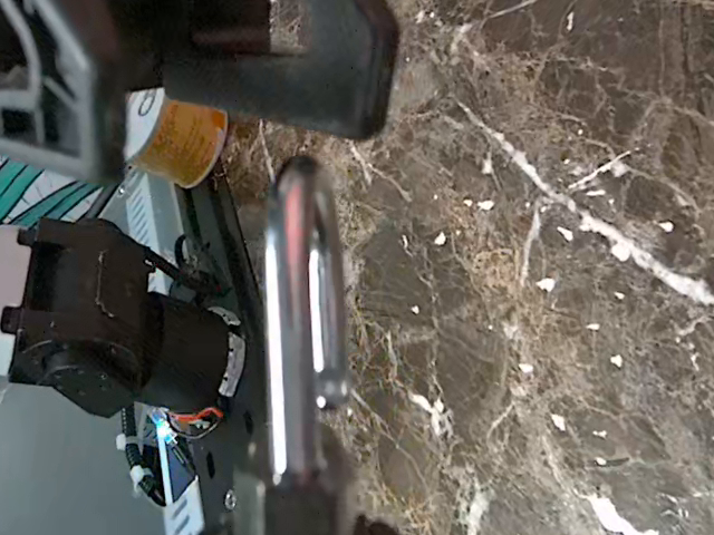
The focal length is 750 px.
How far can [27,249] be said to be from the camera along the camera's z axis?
1.306ft

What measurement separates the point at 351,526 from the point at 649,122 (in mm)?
294

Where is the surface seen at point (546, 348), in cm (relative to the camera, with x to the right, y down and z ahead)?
(7.9, 3.0, 34.1)

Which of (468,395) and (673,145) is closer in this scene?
(673,145)

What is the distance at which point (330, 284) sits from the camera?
0.08 metres

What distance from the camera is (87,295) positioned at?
1.315ft

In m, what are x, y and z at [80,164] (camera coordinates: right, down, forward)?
(-0.031, -0.011, 0.080)

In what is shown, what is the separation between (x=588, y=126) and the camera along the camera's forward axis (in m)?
0.35

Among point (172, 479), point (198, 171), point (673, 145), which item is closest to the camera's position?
point (673, 145)

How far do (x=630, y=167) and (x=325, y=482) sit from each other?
0.29 m

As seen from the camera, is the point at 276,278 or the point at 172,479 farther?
the point at 172,479

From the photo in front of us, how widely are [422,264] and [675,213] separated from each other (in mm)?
133

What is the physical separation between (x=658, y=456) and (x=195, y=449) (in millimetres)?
298

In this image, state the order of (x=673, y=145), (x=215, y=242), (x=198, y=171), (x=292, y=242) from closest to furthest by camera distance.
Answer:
1. (x=292, y=242)
2. (x=673, y=145)
3. (x=215, y=242)
4. (x=198, y=171)

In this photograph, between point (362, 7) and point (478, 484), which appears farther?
point (478, 484)

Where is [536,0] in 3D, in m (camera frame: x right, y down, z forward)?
(0.094, -0.135, 0.395)

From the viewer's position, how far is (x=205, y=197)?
0.60 m

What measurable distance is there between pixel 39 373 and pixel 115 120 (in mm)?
362

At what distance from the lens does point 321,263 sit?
0.263ft

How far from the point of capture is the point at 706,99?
12.40 inches

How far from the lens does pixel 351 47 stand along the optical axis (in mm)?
92

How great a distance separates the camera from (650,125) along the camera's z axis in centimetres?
33.0

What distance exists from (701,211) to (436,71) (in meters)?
0.18
